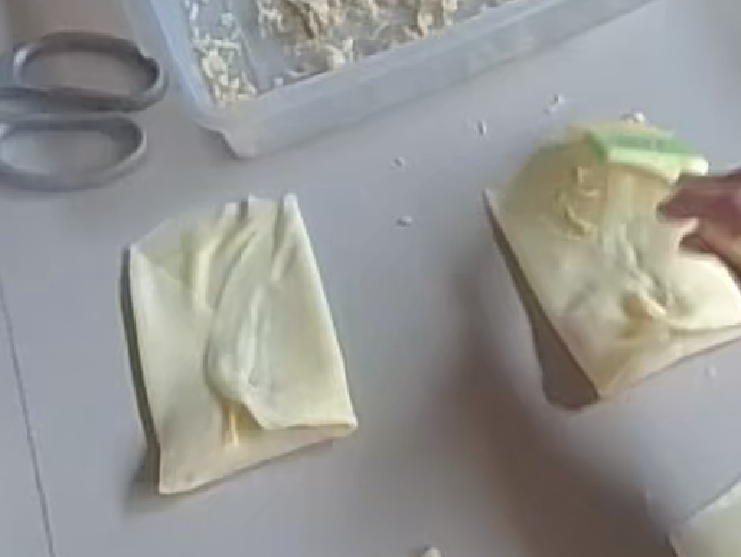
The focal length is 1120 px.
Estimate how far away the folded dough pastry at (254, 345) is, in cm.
53.6
